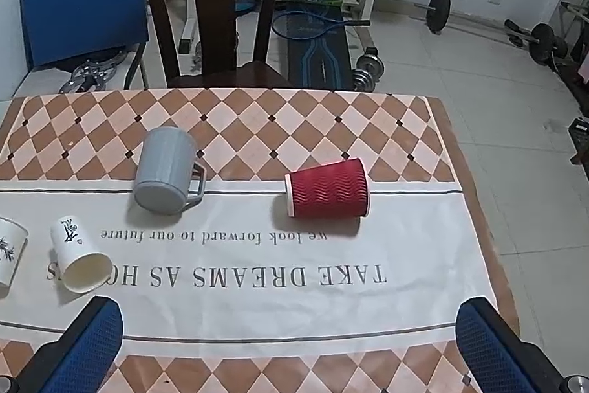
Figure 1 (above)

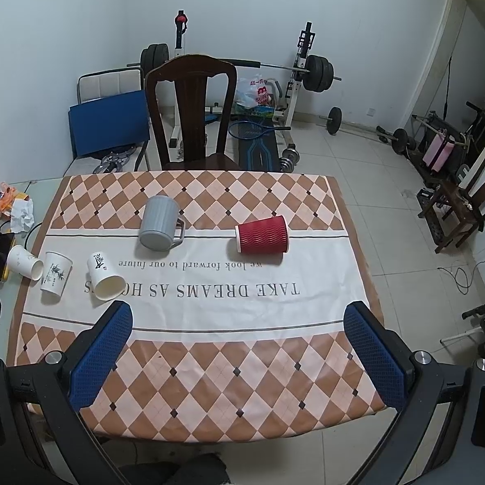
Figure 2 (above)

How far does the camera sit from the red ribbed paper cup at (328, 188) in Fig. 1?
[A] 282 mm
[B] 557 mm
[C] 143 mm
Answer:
[B] 557 mm
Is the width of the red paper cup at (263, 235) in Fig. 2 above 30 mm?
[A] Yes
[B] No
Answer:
[A] Yes
